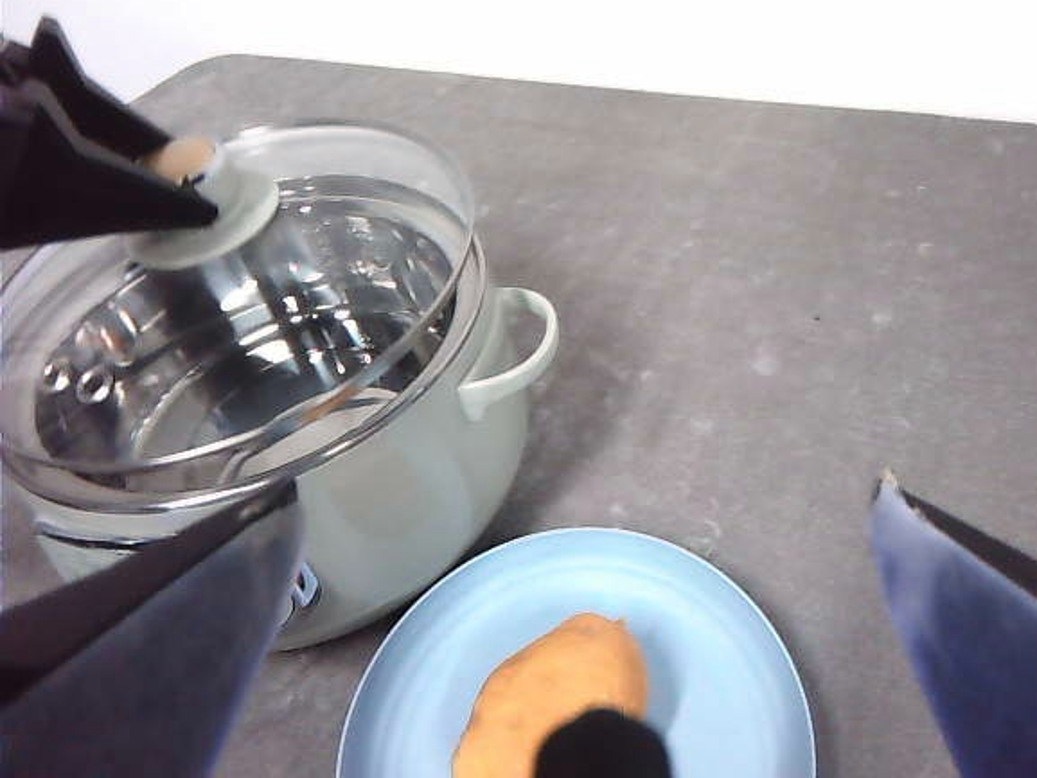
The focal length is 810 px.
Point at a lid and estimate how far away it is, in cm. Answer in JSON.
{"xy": [141, 365], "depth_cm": 44.3}
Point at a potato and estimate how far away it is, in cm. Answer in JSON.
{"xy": [584, 665], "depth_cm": 32.7}
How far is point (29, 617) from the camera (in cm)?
8.4
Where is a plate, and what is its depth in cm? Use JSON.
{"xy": [728, 710], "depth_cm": 36.1}
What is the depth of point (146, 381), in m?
0.444
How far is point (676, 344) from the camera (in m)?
0.541
